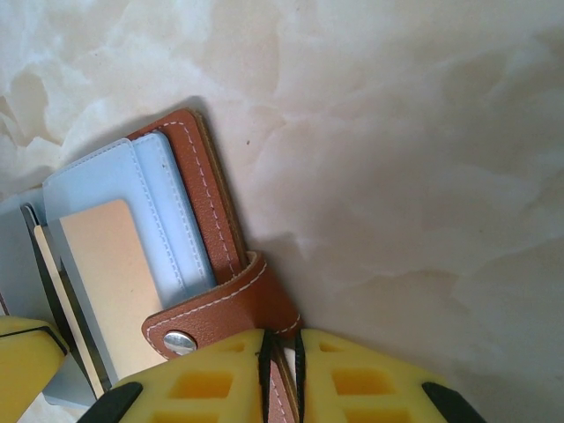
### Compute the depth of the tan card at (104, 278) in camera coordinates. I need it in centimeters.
It's roughly 11.6 cm from the lens.

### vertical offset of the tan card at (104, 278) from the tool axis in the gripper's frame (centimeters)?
It's 0.3 cm up.

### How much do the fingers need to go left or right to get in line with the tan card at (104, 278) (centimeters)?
It comes to 6.0 cm left.

